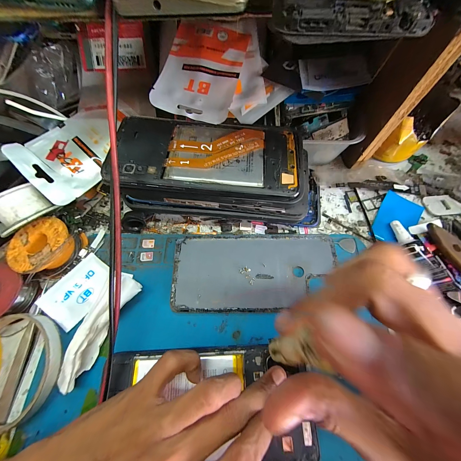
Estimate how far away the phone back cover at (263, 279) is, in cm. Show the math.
Edge pixels: (173, 267), (334, 265)
Physical size parallel to the image plane: about 15.5 cm
Apparent size = sqrt((334 - 173)^2 + (267 - 265)^2) = 161 px
Focal length: about 200 px
Depth = focal length * physical size / apparent size = 200 * 15.5 / 161 = 19.3 cm
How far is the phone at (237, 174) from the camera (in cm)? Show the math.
Edge pixels: (118, 153), (307, 169)
Physical size parallel to the image plane: about 16.2 cm
Apparent size = sqrt((307 - 118)^2 + (169 - 153)^2) = 190 px
Depth = focal length * physical size / apparent size = 200 * 16.2 / 190 = 17.1 cm
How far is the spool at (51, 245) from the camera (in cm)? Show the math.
Edge pixels: (16, 272), (83, 233)
Physical size parallel to the image plane: about 7.5 cm
Apparent size = sqrt((83 - 16)^2 + (272 - 233)^2) = 78 px
Depth = focal length * physical size / apparent size = 200 * 7.5 / 78 = 19.2 cm
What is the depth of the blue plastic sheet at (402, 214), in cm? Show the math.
Edge pixels: (405, 198), (383, 241)
Physical size parallel to the image plane: about 5.0 cm
Apparent size = sqrt((405 - 383)^2 + (241 - 198)^2) = 48 px
Depth = focal length * physical size / apparent size = 200 * 5.0 / 48 = 20.8 cm
